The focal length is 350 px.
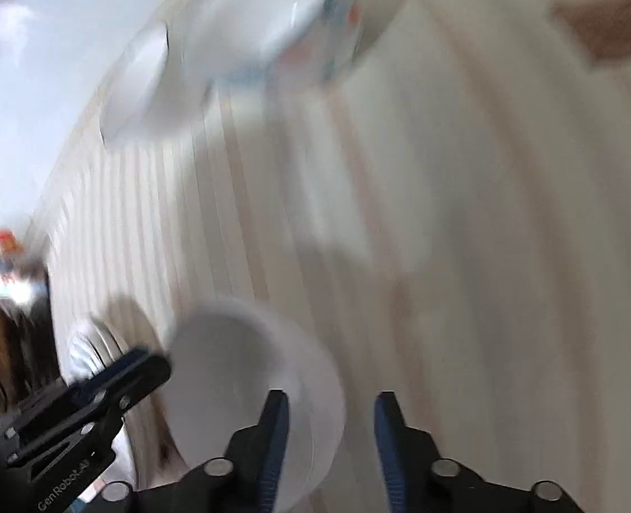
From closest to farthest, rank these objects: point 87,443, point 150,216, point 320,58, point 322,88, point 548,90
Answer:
point 87,443 → point 548,90 → point 320,58 → point 322,88 → point 150,216

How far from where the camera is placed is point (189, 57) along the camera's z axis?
19.0cm

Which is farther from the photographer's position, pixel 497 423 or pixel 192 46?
pixel 192 46

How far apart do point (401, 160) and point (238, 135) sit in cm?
12.8

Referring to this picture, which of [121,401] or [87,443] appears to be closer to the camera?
[87,443]

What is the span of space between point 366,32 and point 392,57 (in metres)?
0.032

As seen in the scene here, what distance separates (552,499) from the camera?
0.051m

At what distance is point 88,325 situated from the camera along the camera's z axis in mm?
306

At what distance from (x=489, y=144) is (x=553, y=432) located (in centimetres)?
14.1

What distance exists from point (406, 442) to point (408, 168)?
0.439 ft

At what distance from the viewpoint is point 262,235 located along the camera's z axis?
0.222m

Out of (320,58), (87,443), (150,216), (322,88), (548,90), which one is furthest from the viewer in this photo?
(150,216)

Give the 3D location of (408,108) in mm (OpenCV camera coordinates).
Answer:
(49, -82, 174)

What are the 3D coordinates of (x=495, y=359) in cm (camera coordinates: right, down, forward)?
(8.3, 4.5, 14.0)

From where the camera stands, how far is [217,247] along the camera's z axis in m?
0.245

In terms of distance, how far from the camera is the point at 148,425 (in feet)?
0.851

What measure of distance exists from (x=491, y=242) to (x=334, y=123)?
11.2 centimetres

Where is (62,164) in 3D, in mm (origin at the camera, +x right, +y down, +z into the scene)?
(-378, -156, 413)

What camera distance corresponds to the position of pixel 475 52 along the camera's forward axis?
0.154 meters

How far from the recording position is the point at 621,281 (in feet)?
0.362

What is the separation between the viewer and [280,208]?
216mm

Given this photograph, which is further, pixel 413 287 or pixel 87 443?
pixel 413 287

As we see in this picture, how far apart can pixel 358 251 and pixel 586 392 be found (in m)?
0.136
